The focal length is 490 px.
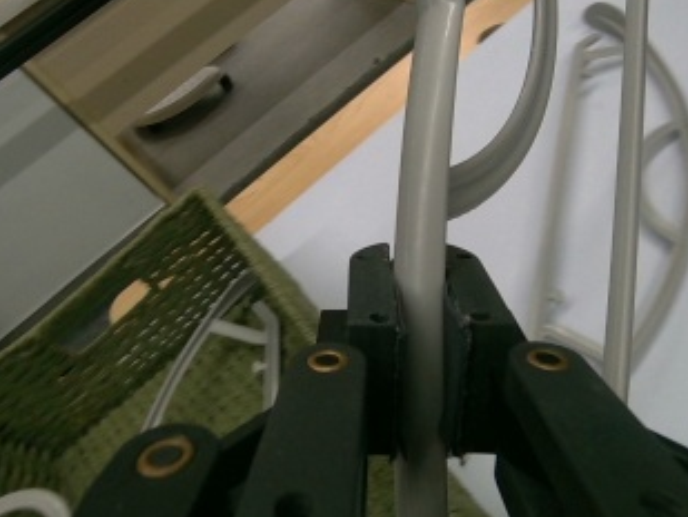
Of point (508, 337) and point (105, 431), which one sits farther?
point (105, 431)

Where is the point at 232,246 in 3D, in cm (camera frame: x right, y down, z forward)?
(-9.5, -1.1, 41.8)

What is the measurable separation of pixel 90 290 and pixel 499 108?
15.46 inches

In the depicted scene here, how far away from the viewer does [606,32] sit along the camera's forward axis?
0.460 m

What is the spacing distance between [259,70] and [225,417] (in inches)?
68.75

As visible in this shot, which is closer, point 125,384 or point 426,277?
point 426,277

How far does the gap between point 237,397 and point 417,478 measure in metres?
0.330

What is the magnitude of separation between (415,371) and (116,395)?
0.409m

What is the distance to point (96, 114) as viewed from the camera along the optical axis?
1.289m

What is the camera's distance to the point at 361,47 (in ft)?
5.595

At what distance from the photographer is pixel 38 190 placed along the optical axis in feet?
4.175

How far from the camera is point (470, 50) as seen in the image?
54.6 centimetres

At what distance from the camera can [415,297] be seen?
0.085 metres

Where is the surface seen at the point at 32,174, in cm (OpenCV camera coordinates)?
(-79.0, -21.2, 124.8)

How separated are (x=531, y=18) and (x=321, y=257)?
1.151ft

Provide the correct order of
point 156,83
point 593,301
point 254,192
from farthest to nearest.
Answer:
point 156,83 > point 254,192 > point 593,301

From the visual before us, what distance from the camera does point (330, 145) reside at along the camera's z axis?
550 millimetres

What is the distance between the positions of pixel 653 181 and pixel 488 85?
0.636 ft

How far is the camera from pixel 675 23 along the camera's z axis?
0.437m

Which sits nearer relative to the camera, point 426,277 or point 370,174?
point 426,277

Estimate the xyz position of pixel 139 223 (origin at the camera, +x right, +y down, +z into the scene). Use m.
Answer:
(-0.621, -0.105, 1.489)

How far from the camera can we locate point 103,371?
1.336ft

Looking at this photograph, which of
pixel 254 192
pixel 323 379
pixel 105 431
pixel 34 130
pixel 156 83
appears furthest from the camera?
pixel 156 83
